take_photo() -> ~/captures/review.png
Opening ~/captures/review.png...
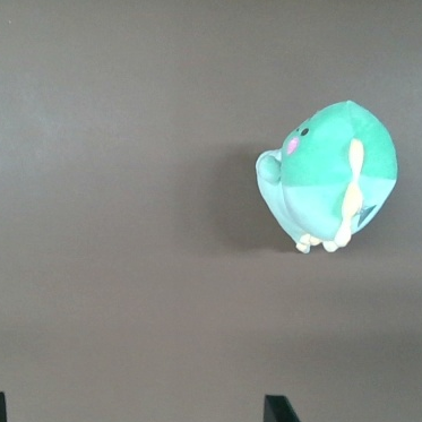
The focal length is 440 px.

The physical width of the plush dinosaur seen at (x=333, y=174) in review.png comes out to 4.2 inches.
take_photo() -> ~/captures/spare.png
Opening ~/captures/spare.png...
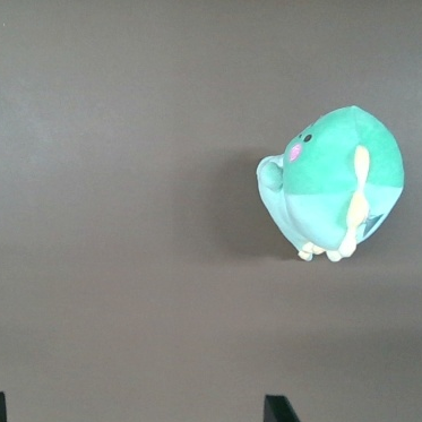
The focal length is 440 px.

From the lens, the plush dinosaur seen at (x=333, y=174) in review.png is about 15.0 inches away.
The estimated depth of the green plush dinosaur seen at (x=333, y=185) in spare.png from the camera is 14.5 inches.
